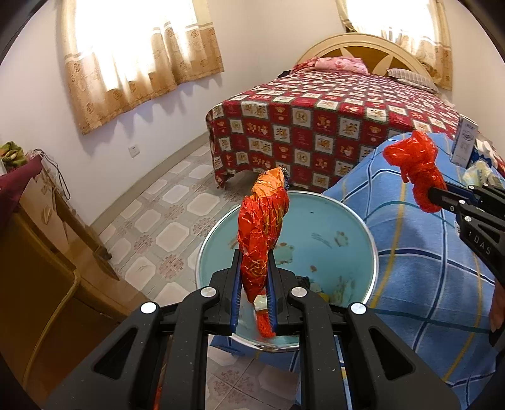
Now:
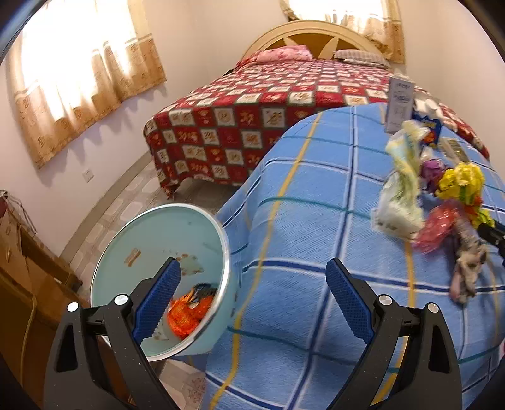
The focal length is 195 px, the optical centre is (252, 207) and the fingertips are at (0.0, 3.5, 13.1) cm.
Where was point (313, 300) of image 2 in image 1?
[435, 278]
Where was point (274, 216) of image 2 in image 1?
[401, 216]
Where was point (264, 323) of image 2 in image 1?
[400, 298]
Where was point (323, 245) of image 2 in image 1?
[436, 241]
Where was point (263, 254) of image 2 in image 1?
[395, 244]
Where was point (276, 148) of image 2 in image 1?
[378, 159]
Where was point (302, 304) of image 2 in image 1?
[429, 281]
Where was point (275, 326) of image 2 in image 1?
[409, 300]
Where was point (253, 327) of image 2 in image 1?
[387, 304]
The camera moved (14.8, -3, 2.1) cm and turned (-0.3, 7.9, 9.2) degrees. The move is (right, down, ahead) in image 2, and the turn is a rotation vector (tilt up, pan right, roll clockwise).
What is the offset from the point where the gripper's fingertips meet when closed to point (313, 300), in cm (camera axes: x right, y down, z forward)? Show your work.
In image 1: (435, 278)
Lens distortion: too large to triangulate
Depth by eye ≈ 14.2 cm
Right of the camera ≈ 5.0 cm
Down from the camera ≈ 7.7 cm
From the fingertips = (right, down, depth) − fingertips = (5.0, 7.7, 14.2) − (0.0, 3.5, 13.1) = (5.0, 4.2, 1.1) cm
Would the fingertips close on that exact spot? no
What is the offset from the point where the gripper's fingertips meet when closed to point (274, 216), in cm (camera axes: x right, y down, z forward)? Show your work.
In image 1: (401, 216)
Lens distortion: too large to triangulate
Depth by eye ≈ 21.2 cm
Right of the camera = (x − centre x) × depth / focal length = (274 − 252) × 21.2 / 195 = 2.4 cm
Down from the camera = (y − centre y) × depth / focal length = (216 − 207) × 21.2 / 195 = 1.0 cm
From the fingertips = (right, down, depth) − fingertips = (2.4, 1.0, 21.2) − (0.0, 3.5, 13.1) = (2.4, -2.5, 8.1) cm
Would the fingertips close on that exact spot? no
